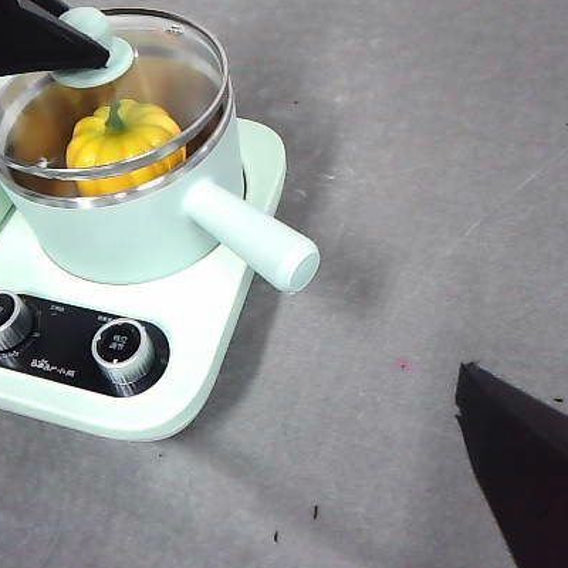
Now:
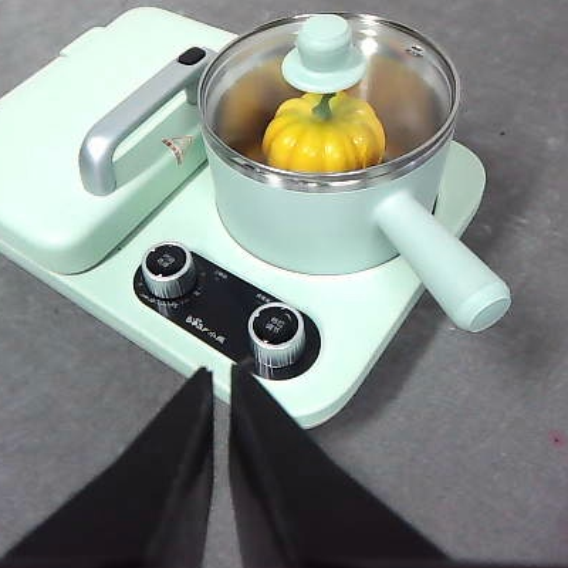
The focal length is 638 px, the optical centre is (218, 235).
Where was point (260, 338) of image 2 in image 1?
[107, 360]
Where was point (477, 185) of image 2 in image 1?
[278, 155]
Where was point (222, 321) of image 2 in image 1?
[67, 355]
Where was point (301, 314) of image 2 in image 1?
[142, 323]
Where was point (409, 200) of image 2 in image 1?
[211, 186]
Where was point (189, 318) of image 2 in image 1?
[34, 362]
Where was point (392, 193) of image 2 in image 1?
[194, 183]
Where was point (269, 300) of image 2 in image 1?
[109, 319]
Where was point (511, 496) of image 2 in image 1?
[377, 430]
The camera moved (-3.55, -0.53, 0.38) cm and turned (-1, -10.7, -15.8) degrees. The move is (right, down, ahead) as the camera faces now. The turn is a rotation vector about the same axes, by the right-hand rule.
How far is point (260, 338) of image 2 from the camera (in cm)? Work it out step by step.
In image 1: (107, 360)
Lens distortion: small
With the camera's turn undone = (107, 360) rotated by (1, 10.7, 15.8) degrees = (198, 328)
Shift in x = 198 - 260 = -62 px
Pixels from centre = 198 - 218 = -20 px
Depth = (focal length × move right - pixels from centre × move ahead) / shift = (638 × (-3.55) - (-20) × 0.38) / (-62) = (-2264.9 - (-7.6)) / (-62) = -2257.3 / (-62) = 36.4 cm
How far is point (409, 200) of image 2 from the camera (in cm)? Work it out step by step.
In image 1: (211, 186)
Lens distortion: small
With the camera's turn undone = (211, 186) rotated by (1, 10.7, 15.8) degrees = (345, 190)
Shift in x = 345 - 409 = -64 px
Pixels from centre = 345 - 218 = 127 px
Depth = (focal length × move right - pixels from centre × move ahead) / shift = (638 × (-3.55) - 127 × 0.38) / (-64) = (-2264.9 - 48.26) / (-64) = -2313.16 / (-64) = 36.1 cm
